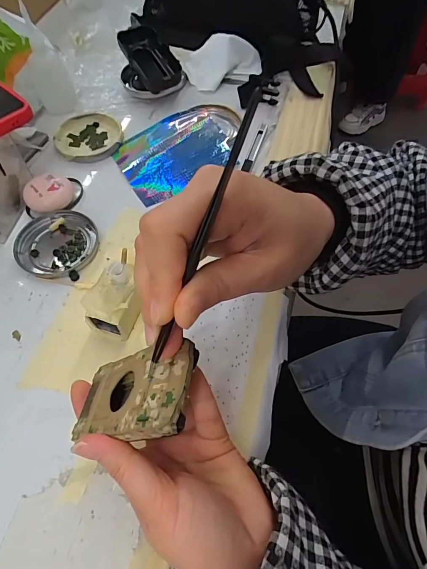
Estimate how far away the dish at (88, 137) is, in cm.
41.4
